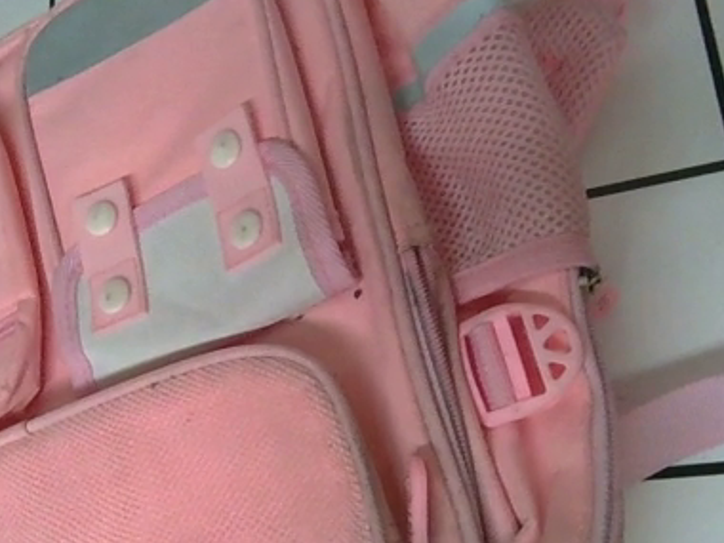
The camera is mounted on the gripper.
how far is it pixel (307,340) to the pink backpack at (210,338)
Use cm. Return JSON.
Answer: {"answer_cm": 3.5}
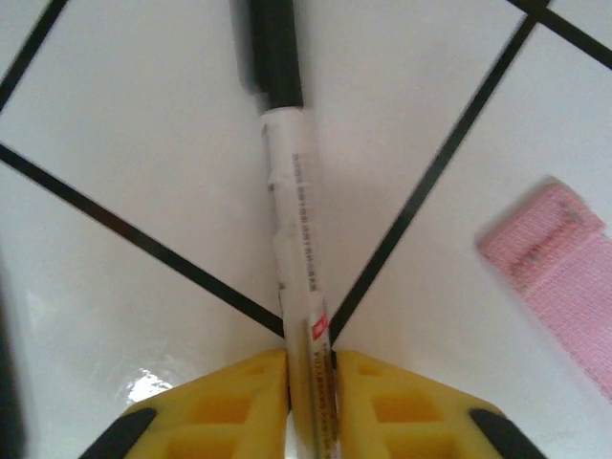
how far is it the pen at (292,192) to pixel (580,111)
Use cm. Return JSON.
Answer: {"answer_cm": 7.6}
